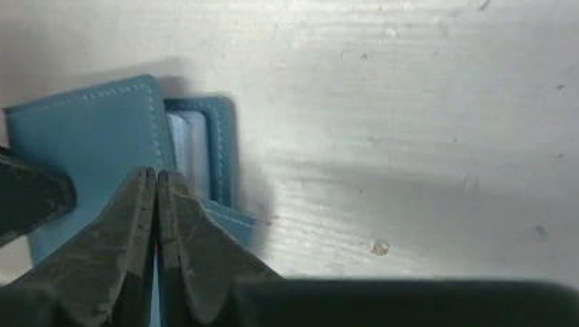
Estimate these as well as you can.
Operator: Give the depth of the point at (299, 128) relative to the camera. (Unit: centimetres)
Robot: 20.2 centimetres.
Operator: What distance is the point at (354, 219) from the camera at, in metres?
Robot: 0.203 metres.
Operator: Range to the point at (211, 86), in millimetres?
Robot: 208 millimetres.
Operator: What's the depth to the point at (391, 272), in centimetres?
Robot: 20.3 centimetres.
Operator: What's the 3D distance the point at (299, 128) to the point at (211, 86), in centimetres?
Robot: 3.3 centimetres.
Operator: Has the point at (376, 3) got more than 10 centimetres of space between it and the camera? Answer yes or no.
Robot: Yes.
